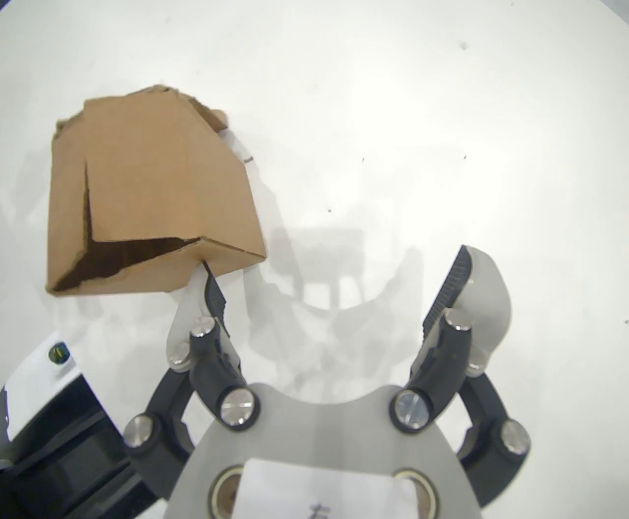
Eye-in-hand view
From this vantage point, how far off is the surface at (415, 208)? 174 millimetres.
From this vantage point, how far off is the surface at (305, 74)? 195 millimetres.
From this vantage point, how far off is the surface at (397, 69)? 192 millimetres.
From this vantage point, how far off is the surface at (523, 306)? 160 millimetres.
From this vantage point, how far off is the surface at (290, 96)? 192 millimetres.
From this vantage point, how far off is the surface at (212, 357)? 72 millimetres.
